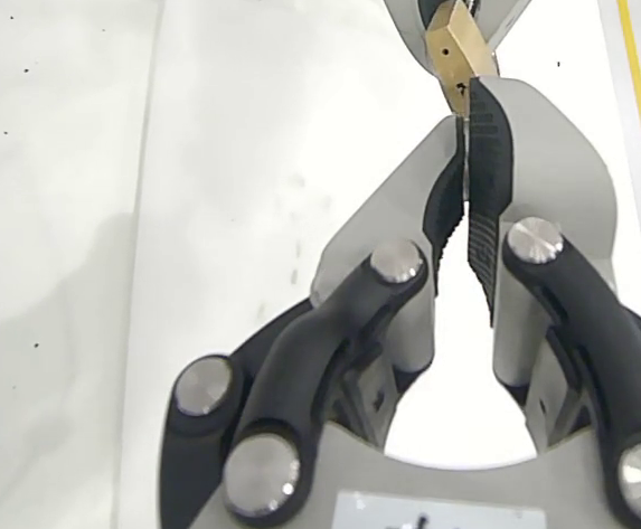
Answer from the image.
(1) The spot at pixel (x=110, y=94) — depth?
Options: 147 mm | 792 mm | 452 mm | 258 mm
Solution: 258 mm
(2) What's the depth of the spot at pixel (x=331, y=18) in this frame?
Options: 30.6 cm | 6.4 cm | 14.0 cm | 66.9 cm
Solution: 30.6 cm
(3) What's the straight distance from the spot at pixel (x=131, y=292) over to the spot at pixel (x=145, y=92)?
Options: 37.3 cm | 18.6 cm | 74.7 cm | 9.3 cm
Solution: 9.3 cm
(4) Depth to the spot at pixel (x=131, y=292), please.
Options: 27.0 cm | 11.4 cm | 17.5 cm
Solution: 27.0 cm
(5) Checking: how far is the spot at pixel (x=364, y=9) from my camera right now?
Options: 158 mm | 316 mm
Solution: 316 mm
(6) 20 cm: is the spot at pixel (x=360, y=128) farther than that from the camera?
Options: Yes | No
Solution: Yes
